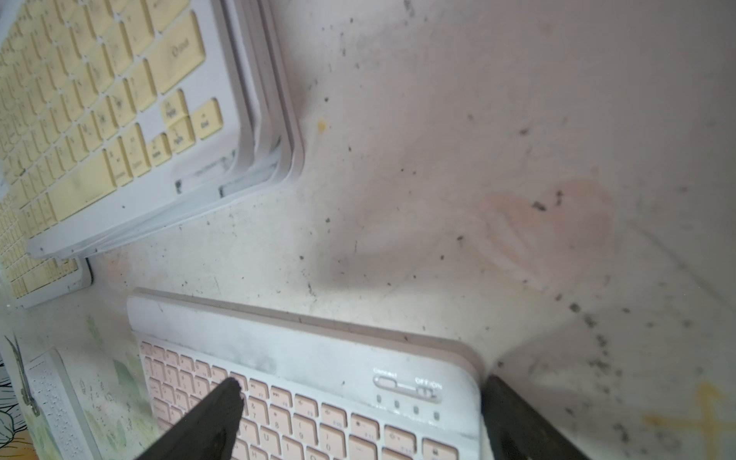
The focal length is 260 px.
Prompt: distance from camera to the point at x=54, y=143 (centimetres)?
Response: 14.9 cm

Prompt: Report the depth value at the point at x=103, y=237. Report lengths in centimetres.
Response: 15.7 cm

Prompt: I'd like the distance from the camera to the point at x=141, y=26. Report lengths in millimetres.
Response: 103 mm

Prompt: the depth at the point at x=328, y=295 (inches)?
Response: 4.8 in

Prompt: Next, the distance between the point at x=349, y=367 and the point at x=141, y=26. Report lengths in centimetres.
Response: 15.9 cm

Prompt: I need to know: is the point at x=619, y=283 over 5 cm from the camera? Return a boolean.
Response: true

